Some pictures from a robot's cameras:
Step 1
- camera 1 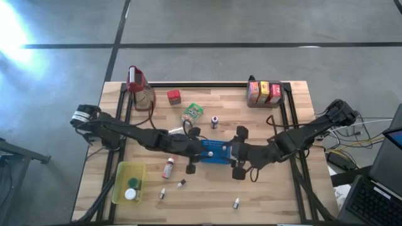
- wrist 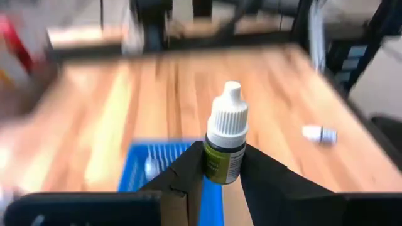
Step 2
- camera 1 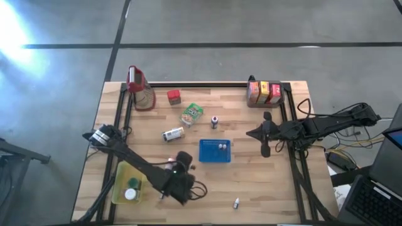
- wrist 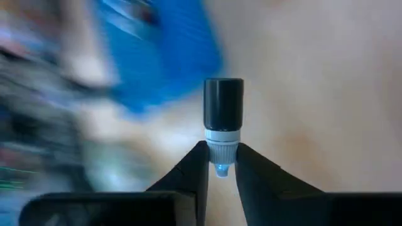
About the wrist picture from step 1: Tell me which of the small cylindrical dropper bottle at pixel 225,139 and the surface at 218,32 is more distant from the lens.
The surface at 218,32 is the farther one.
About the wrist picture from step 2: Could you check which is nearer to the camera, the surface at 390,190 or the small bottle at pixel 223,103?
The small bottle at pixel 223,103 sits closer.
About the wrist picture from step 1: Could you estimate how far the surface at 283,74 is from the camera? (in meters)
0.442 m.
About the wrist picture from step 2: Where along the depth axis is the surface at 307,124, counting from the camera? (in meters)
It's roughly 0.145 m from the lens.
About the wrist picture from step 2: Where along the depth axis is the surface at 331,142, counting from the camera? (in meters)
It's roughly 0.137 m from the lens.
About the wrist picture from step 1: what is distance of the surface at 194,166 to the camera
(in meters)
It's about 0.076 m away.
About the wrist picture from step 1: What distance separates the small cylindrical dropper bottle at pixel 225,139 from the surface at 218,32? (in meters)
Somewhere around 0.481 m.
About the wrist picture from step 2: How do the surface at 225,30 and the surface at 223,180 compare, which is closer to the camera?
Pretty sure it's the surface at 225,30.
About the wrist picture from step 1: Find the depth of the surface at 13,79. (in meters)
It's roughly 0.361 m from the lens.
